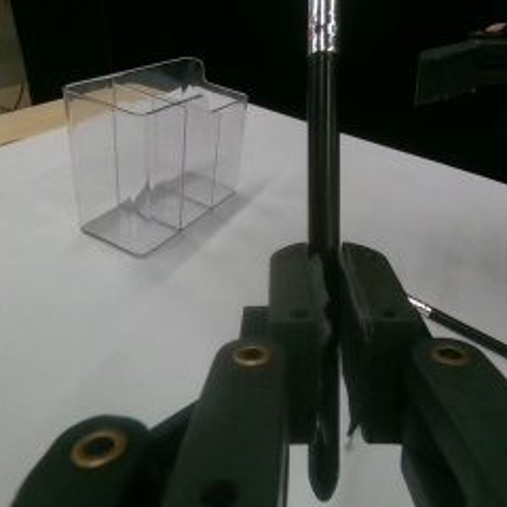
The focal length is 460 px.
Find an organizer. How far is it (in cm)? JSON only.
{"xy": [155, 119], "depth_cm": 26.3}
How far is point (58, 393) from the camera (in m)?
0.22
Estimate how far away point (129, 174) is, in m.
0.28
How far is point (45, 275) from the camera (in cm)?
28.1
